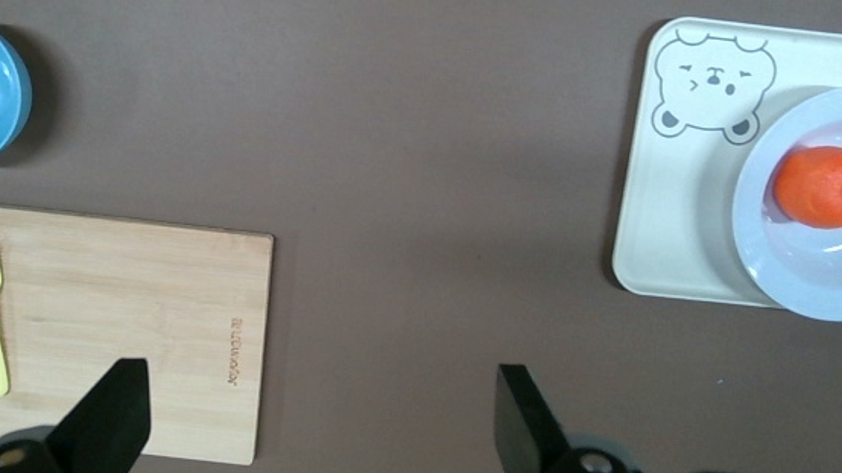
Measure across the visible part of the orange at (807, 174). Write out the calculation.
Physical size ≈ 7.0 cm
Opposite edges: (807, 148), (807, 224)
Size in pixels = 224 − 148 = 76 px
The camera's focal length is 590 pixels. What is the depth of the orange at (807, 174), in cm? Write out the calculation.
Distance = focal length × physical size / size in pixels = 590 × 7.0 / 76 = 54.3 cm
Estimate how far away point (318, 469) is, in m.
0.605
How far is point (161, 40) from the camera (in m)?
0.550
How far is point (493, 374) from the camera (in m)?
0.592
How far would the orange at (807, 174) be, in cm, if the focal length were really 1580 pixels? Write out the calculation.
Distance = focal length × physical size / size in pixels = 1580 × 7.0 / 76 = 145.5 cm
